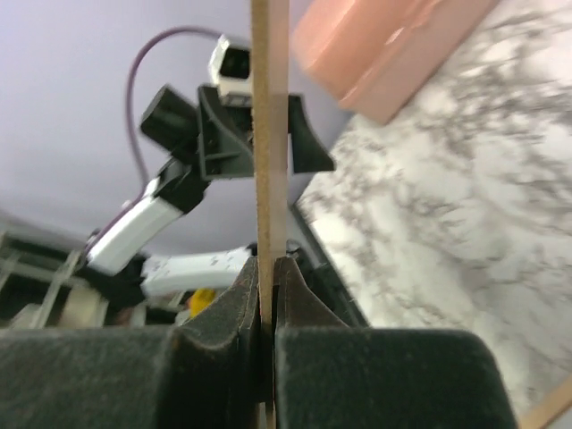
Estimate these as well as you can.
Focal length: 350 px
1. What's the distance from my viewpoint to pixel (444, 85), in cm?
Approximately 61.1 centimeters.
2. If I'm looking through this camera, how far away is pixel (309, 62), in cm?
Approximately 60.8 centimeters.
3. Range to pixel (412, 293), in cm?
Approximately 52.1 centimeters.
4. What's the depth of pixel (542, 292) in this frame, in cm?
Approximately 38.0 centimeters.
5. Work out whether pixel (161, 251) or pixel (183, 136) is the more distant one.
Pixel (161, 251).
